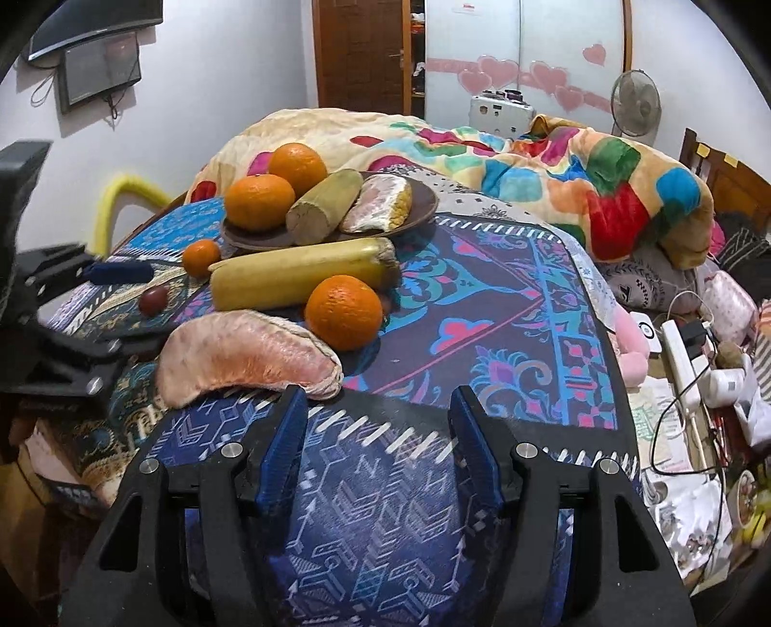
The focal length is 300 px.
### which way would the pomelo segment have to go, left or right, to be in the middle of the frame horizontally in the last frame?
Right

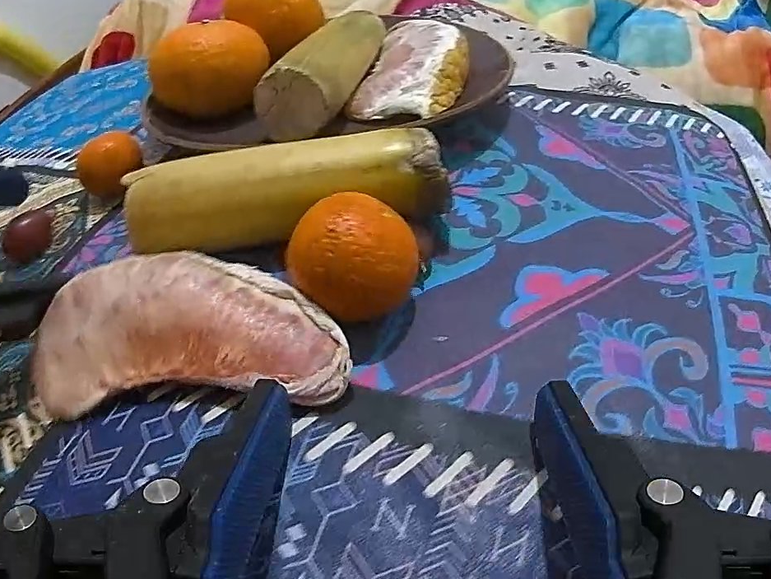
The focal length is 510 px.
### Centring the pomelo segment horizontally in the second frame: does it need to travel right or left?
Right

